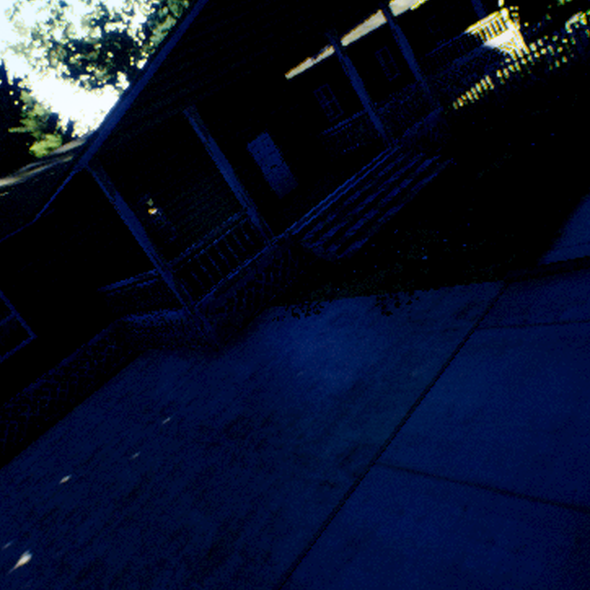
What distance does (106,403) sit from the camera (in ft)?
38.8

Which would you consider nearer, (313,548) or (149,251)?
(313,548)

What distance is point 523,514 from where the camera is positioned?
383cm

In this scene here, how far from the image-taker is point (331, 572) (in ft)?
14.2

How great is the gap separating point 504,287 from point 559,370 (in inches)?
79.9

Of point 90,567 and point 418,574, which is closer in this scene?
point 418,574

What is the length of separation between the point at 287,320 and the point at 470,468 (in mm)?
5901

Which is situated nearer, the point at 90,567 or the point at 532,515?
the point at 532,515

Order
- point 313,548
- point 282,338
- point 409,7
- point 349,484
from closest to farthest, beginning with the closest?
point 313,548
point 349,484
point 282,338
point 409,7

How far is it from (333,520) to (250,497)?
129 centimetres

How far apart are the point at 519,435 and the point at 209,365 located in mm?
6755

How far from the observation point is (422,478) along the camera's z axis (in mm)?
4673

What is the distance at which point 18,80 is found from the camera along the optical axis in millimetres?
51246

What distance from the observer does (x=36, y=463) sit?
35.4 ft

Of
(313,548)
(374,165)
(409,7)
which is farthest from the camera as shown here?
(409,7)

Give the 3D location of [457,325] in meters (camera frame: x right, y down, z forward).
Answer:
(1.96, 0.35, 6.61)

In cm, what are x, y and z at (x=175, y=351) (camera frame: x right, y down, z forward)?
(-294, 133, 1248)

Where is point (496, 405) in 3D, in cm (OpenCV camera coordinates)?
(181, 99, 497)

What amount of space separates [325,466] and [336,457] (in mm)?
157

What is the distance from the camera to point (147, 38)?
154 ft

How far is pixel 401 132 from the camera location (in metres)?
15.9

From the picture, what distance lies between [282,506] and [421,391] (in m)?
1.89

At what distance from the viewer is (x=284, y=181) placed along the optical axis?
18.2m
